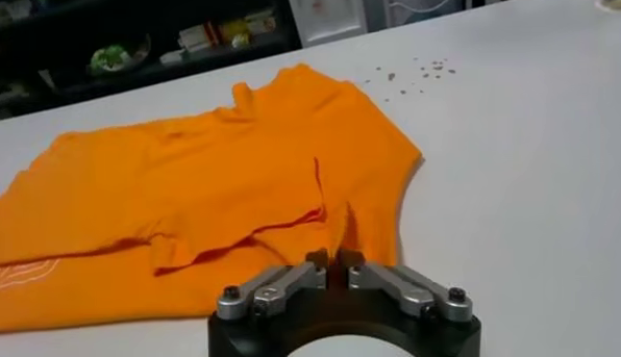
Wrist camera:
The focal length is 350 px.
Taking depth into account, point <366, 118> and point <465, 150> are 10.7cm apart.
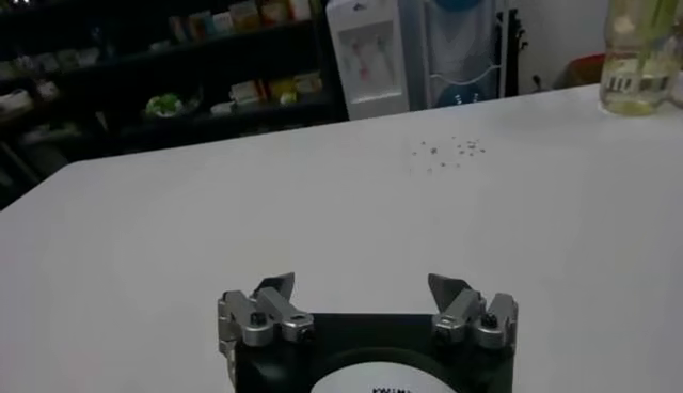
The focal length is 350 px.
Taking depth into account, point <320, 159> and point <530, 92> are 159.2cm apart.
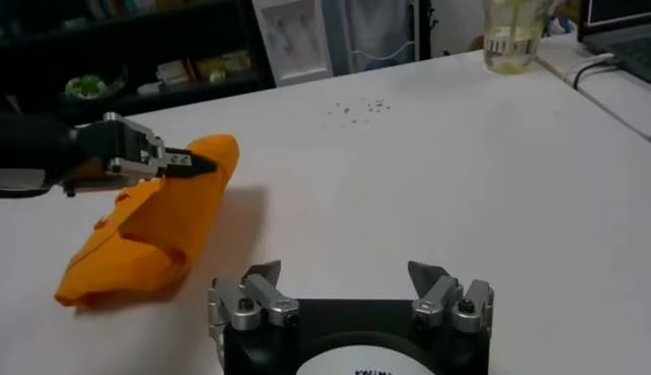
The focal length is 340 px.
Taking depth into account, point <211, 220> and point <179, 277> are 6.7cm apart.
